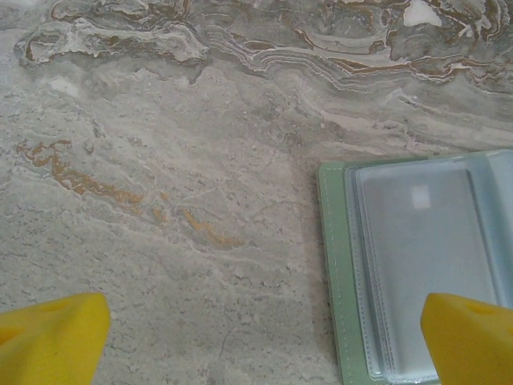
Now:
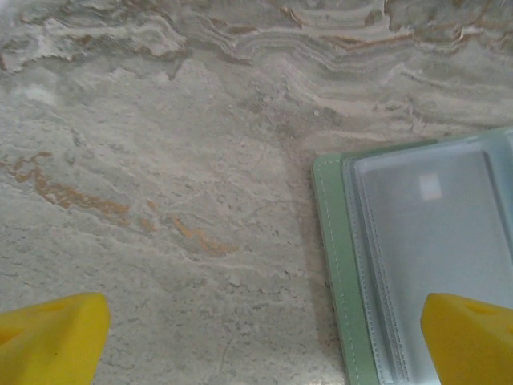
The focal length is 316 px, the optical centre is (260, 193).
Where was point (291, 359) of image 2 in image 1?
[287, 349]
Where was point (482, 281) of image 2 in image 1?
[462, 283]
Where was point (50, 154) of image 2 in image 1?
[70, 142]
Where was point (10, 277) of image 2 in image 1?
[19, 257]
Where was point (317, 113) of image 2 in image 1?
[323, 125]
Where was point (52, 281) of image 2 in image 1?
[60, 264]
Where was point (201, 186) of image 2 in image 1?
[213, 183]
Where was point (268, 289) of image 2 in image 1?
[269, 282]
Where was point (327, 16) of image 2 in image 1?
[336, 41]
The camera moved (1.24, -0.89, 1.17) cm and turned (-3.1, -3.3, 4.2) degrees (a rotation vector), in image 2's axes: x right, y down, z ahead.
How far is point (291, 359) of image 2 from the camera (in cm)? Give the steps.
Same point in image 1: (287, 349)
Lens distortion: small
Without the rotation = (287, 349) rotated by (3.1, 3.3, -4.2) degrees = (315, 326)
Parallax in y = 326 - 359 = -33 px
Pixels from centre = 326 - 193 = 133 px
Depth = (focal length · move down - pixels from centre · move ahead) / parallax = (316 · (-0.89) - 133 · 1.17) / (-33) = (-281.24 - 155.61) / (-33) = -436.85 / (-33) = 13.2 cm
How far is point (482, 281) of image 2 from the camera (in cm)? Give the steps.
Same point in image 1: (462, 283)
Lens distortion: small
Without the rotation = (462, 283) rotated by (3.1, 3.3, -4.2) degrees = (491, 252)
Parallax in y = 252 - 281 = -29 px
Pixels from centre = 252 - 193 = 59 px
Depth = (focal length · move down - pixels from centre · move ahead) / parallax = (316 · (-0.89) - 59 · 1.17) / (-29) = (-281.24 - 69.03) / (-29) = -350.27 / (-29) = 12.1 cm
